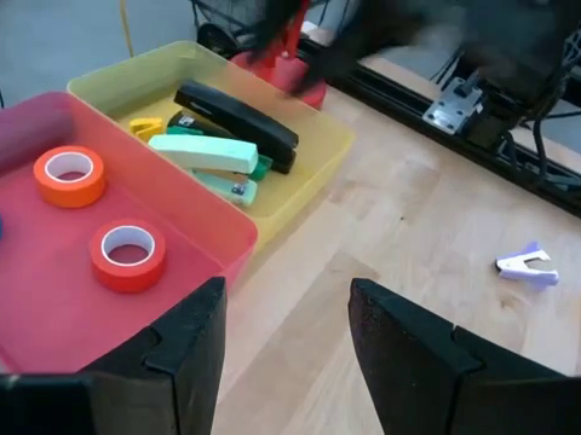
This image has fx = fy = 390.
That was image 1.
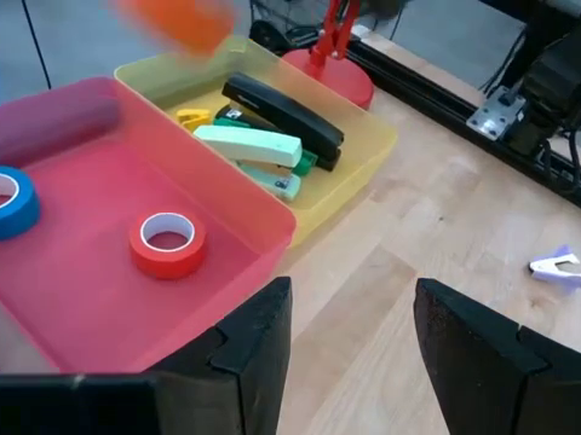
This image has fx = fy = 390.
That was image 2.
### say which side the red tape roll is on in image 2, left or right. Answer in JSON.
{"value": "left"}

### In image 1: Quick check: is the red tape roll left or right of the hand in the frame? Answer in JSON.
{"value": "left"}

